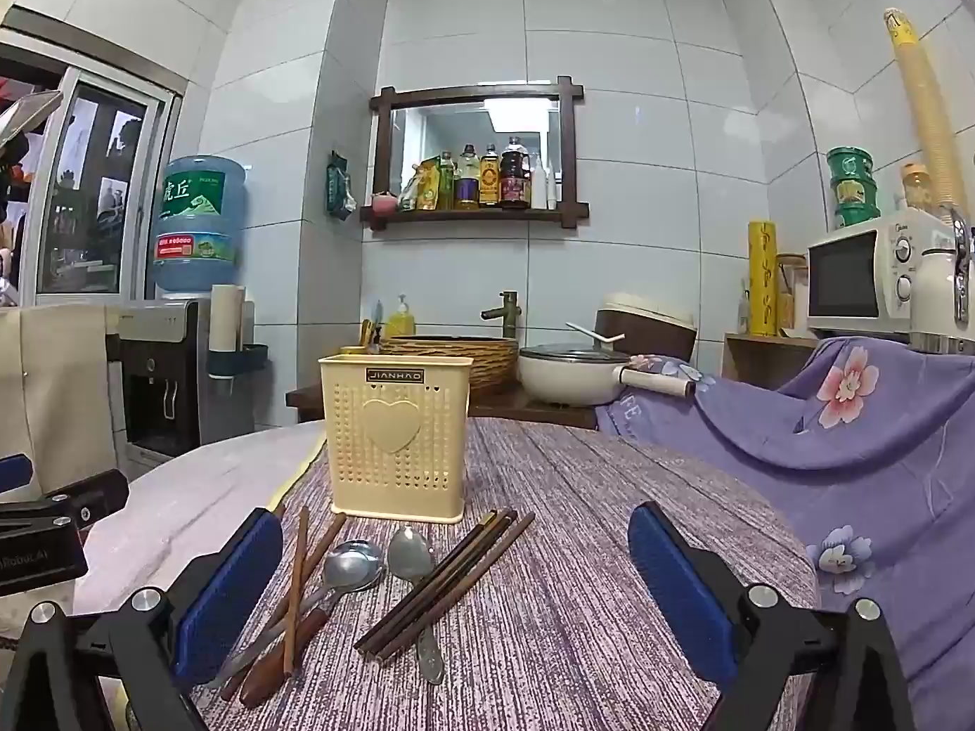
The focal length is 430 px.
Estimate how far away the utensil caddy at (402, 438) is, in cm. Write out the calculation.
True span: about 13.1 cm
Endpoints: (327, 436), (464, 440)
Span in pixels = sqrt((464 - 327)^2 + (440 - 436)^2) = 137 px
Distance from the camera = focal length * true span / span in pixels = 430 * 13.1 / 137 = 41.1 cm
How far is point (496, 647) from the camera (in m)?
0.225
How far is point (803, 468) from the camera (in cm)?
55.0
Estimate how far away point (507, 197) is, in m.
1.249
